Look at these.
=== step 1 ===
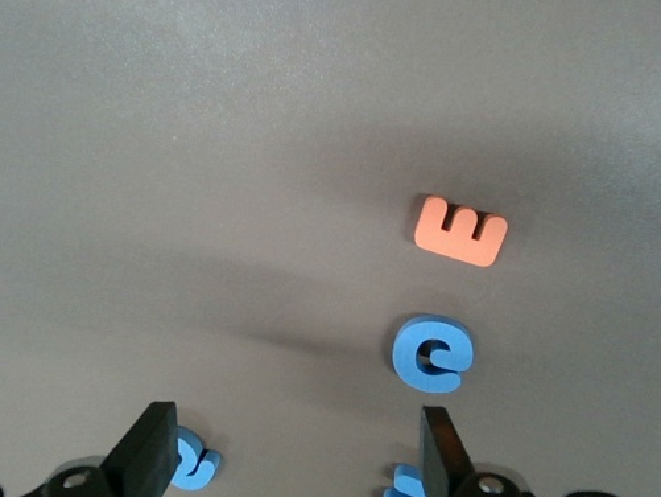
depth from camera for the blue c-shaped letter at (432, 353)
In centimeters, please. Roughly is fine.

21

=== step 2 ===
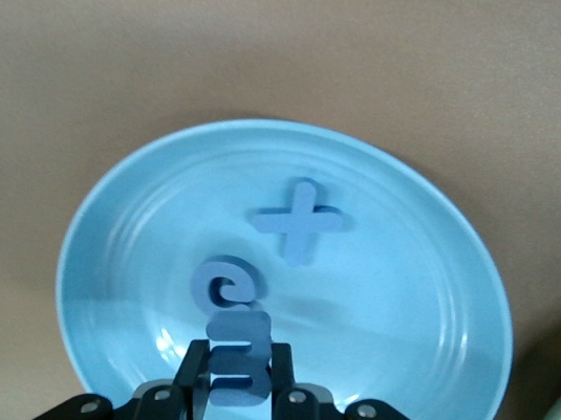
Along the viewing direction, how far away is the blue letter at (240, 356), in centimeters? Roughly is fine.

14

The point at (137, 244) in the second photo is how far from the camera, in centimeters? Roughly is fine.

19

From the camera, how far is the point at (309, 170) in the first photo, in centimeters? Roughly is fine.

20

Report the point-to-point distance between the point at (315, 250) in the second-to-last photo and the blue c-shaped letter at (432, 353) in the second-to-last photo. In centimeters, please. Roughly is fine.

6

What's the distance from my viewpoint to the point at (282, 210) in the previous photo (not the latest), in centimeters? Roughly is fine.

21

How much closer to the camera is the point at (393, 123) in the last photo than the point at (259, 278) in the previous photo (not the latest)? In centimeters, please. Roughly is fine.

5

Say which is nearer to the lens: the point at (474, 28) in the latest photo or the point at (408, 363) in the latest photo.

point at (474, 28) in the latest photo

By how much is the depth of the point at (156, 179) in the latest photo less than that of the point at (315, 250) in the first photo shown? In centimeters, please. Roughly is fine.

4

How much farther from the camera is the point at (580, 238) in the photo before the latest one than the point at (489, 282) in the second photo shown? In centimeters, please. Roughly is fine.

5

